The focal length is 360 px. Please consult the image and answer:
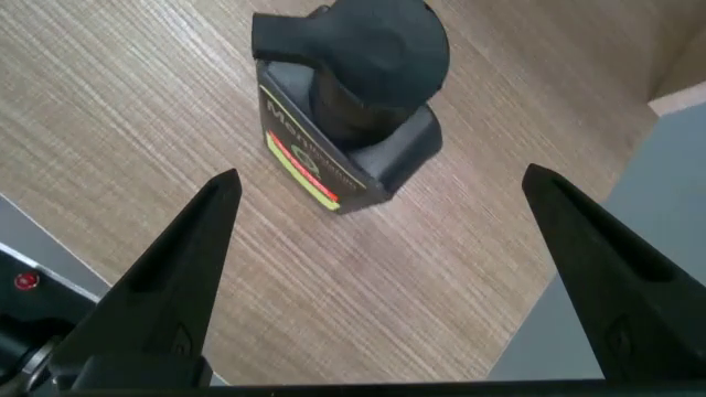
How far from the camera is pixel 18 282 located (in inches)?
24.04

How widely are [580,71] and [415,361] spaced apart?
0.783 ft

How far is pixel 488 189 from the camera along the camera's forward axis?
23.8 centimetres

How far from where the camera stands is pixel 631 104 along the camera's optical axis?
275 mm

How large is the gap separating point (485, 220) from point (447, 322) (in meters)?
0.070

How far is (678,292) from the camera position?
0.073 meters

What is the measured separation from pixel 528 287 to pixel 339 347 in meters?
0.130

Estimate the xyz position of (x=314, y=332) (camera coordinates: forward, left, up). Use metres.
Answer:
(0.203, 0.021, -0.077)

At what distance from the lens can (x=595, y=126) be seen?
0.867 feet

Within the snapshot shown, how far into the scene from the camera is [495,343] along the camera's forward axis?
0.742ft

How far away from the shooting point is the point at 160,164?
0.196m

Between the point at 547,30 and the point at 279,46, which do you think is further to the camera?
the point at 547,30

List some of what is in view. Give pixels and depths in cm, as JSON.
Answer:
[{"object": "dark bottle", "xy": [348, 105], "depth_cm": 9.1}]

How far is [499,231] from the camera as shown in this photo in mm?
236

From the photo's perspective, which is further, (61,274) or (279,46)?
(61,274)

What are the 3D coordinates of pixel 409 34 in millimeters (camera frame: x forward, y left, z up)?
(86, -14, 39)

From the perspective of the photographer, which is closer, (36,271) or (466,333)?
(466,333)

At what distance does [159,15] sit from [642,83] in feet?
1.136
